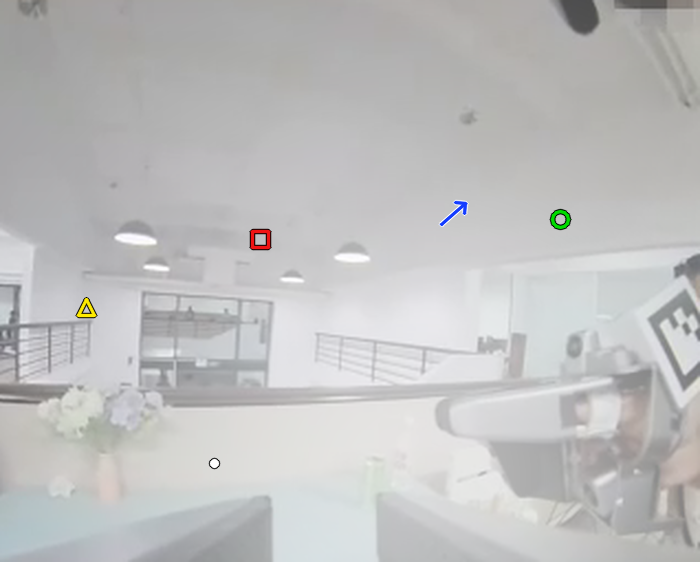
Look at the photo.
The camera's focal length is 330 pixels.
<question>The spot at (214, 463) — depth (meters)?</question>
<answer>0.78</answer>
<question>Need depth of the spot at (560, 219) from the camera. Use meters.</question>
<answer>3.43</answer>
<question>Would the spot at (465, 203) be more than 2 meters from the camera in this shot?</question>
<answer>yes</answer>
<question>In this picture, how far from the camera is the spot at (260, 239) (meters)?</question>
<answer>6.49</answer>
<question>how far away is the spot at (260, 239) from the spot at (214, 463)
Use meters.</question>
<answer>6.04</answer>
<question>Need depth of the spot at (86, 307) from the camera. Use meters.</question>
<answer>5.84</answer>
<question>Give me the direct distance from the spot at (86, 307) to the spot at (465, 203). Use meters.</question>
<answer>7.50</answer>
